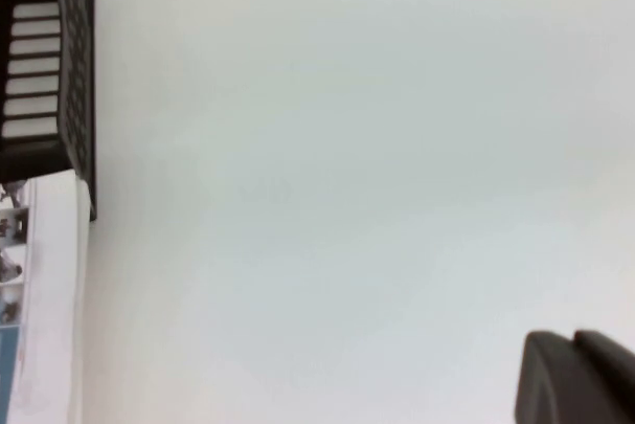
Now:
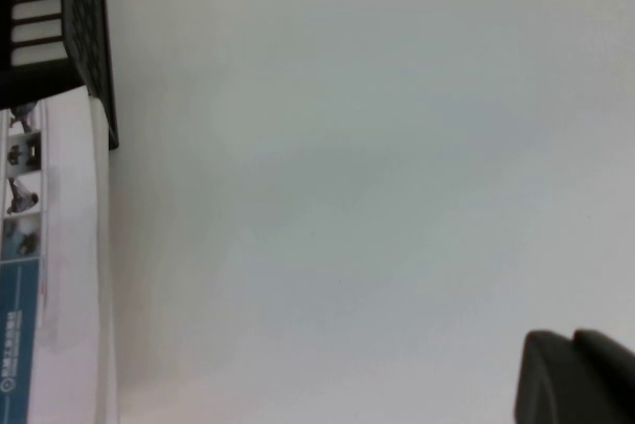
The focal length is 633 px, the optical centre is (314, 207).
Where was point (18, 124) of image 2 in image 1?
[8, 199]
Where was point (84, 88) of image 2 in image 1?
[72, 171]
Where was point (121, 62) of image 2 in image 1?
[106, 138]
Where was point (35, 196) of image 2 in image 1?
[19, 267]
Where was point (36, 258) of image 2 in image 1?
[16, 325]
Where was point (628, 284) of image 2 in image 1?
hidden
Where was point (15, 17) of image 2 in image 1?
[9, 91]
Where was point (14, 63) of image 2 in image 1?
[5, 134]
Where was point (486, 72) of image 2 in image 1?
[436, 167]
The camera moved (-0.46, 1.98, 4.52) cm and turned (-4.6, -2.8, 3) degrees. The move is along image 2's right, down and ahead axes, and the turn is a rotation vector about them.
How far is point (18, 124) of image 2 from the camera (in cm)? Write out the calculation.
Match in image 1: (8, 199)
Lens distortion: small
With the camera's turn undone = (8, 199) rotated by (4.6, 2.8, -3) degrees = (43, 164)
Disparity in y = 164 - 124 = 40 px
Pixels from centre = 164 - 207 = -43 px
Depth = (focal length * move down - pixels from centre * move ahead) / disparity = (633 * 1.98 - (-43) * 4.52) / 40 = (1253.34 - (-194.36)) / 40 = 1447.7 / 40 = 36.2 cm
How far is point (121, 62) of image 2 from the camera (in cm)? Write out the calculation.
Match in image 1: (106, 138)
Lens distortion: small
With the camera's turn undone = (106, 138) rotated by (4.6, 2.8, -3) degrees = (133, 98)
Disparity in y = 98 - 62 = 36 px
Pixels from centre = 98 - 207 = -109 px
Depth = (focal length * move down - pixels from centre * move ahead) / disparity = (633 * 1.98 - (-109) * 4.52) / 36 = (1253.34 - (-492.68)) / 36 = 1746.02 / 36 = 48.5 cm
